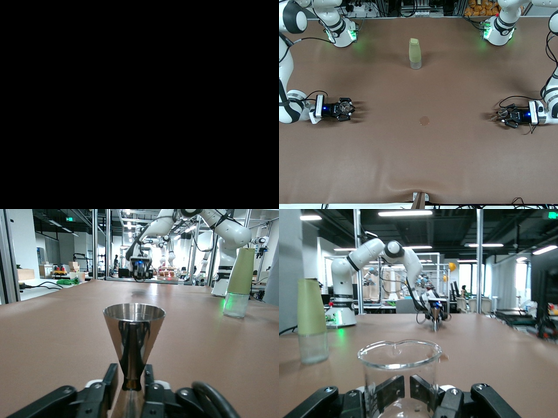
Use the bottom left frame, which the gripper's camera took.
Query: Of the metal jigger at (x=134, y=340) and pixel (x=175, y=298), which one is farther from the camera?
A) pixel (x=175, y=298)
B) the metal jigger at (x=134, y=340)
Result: A
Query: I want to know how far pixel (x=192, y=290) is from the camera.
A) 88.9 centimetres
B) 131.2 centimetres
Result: B
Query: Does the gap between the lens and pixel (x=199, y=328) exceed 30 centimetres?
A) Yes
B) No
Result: A
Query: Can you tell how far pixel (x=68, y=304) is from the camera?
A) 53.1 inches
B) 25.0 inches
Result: B
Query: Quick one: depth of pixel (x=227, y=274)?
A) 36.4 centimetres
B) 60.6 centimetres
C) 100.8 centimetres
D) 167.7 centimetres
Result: C
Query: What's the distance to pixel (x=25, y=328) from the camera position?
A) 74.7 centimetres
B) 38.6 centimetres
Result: B
